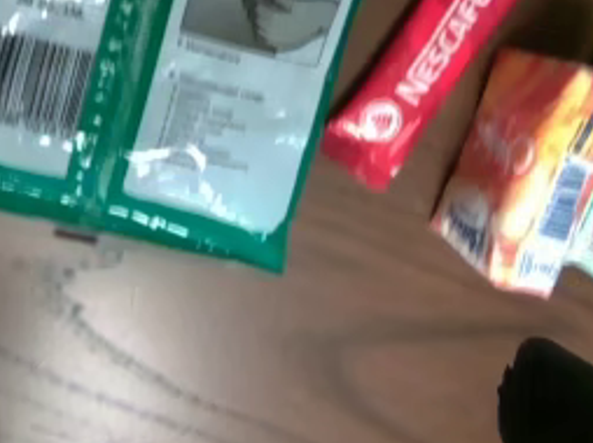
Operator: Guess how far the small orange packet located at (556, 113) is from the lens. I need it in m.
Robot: Approximately 0.232 m.
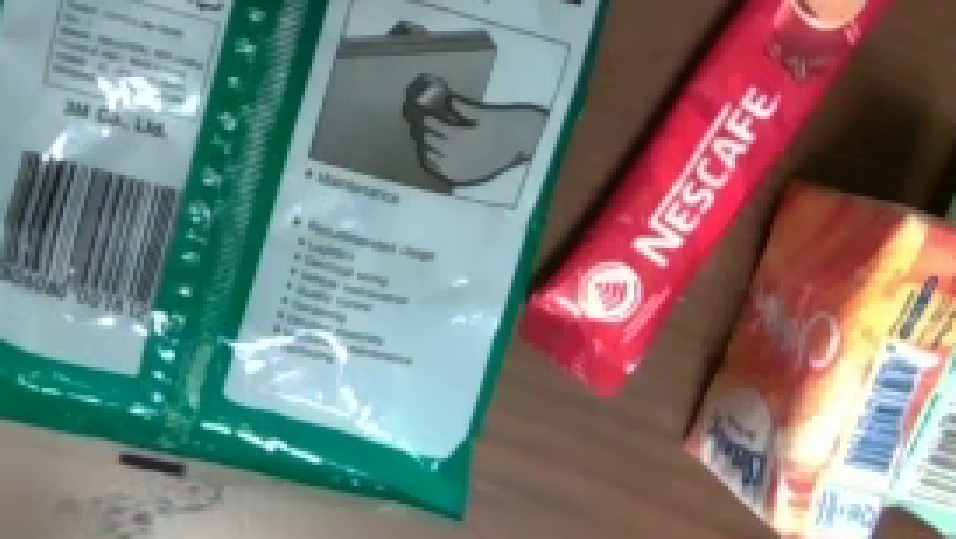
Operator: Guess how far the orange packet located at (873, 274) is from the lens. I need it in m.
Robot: Approximately 0.232 m.
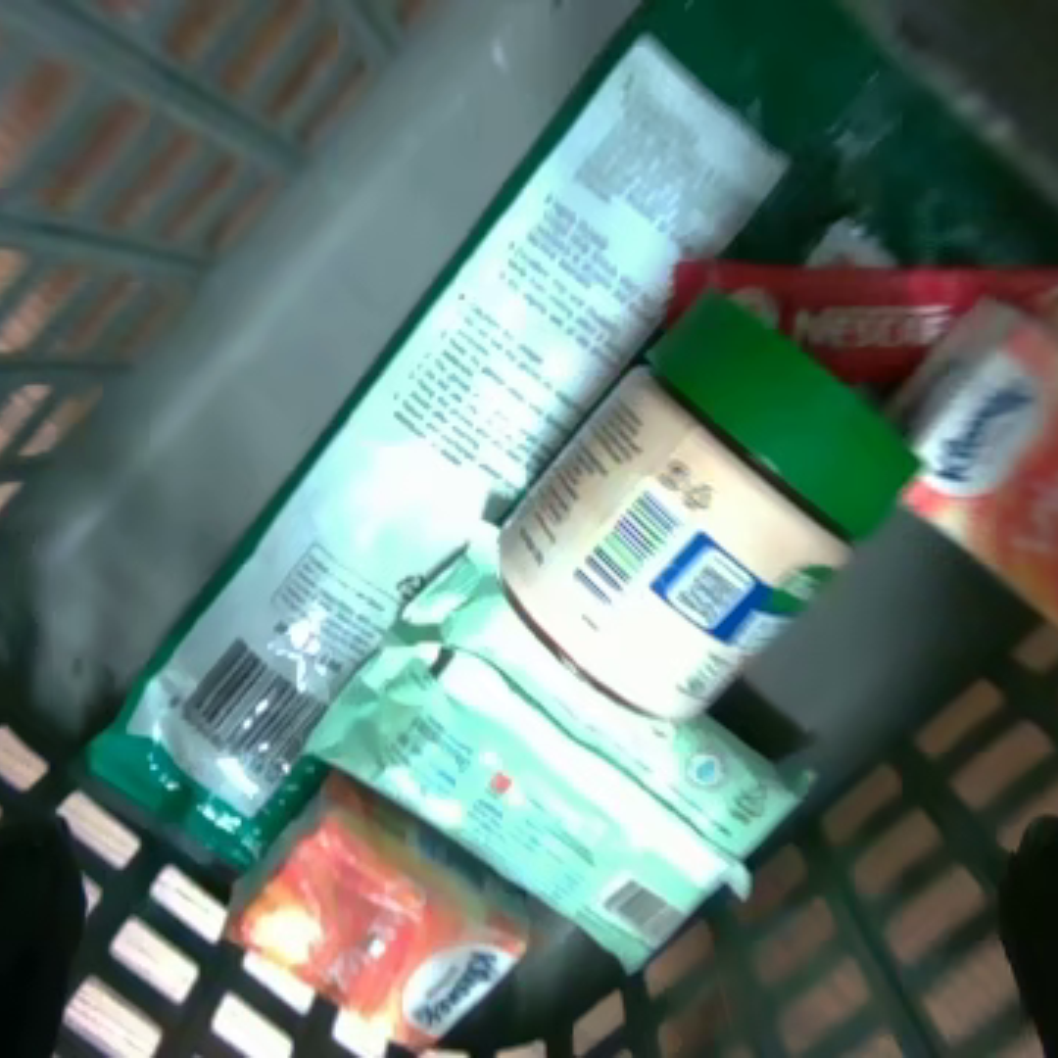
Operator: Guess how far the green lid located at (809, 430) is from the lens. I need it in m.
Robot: Approximately 0.201 m.
